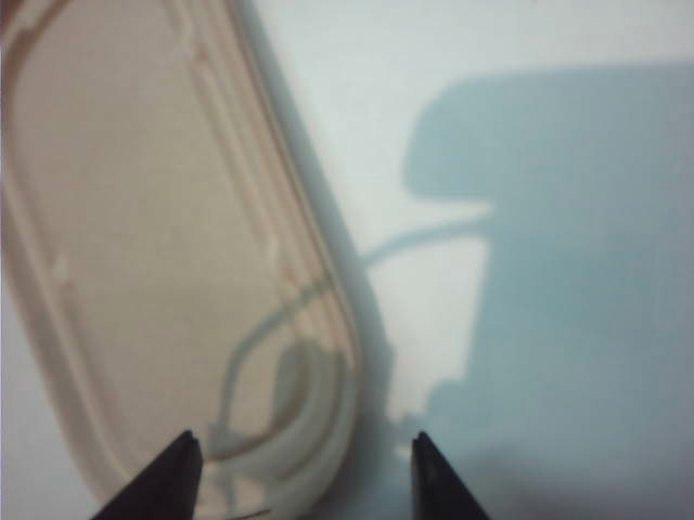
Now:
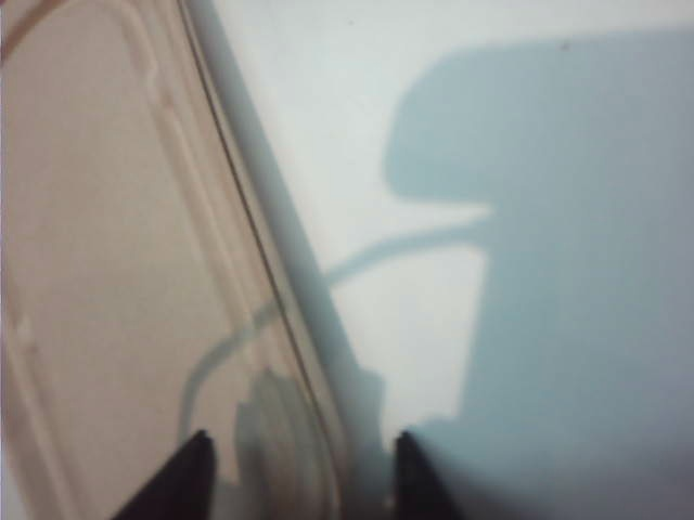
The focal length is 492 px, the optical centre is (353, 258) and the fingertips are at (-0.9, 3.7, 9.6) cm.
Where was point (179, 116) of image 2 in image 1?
[213, 70]
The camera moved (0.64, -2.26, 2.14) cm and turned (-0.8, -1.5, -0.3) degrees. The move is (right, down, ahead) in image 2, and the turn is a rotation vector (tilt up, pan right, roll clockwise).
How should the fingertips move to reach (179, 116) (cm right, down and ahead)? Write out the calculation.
In image 1: (213, 70)
Lens distortion: small
Without the rotation = (213, 70) rotated by (0.8, 1.5, 0.3) degrees = (227, 63)
Shift in y = 63 − 116 = -53 px
Pixels from centre = 63 − 258 = -195 px
Depth = (focal length × move down − pixels from centre × move ahead) ÷ shift = (492 × (-2.26) − (-195) × 2.14) ÷ (-53) = (-1111.92 − (-417.3)) ÷ (-53) = -694.62 ÷ (-53) = 13.1 cm
Right of the camera = (x − centre x) × depth ÷ focal length = (179 − 353) × 13.1 ÷ 492 = -4.6 cm
Down from the camera = (y − centre y) × depth ÷ focal length = (116 − 258) × 13.1 ÷ 492 = -3.8 cm
Offset = (right, down, depth) − fingertips = (-4.6, -3.8, 13.1) − (-0.9, 3.7, 9.6) = (-3.7, -7.5, 3.5) cm
Between the fingers? no
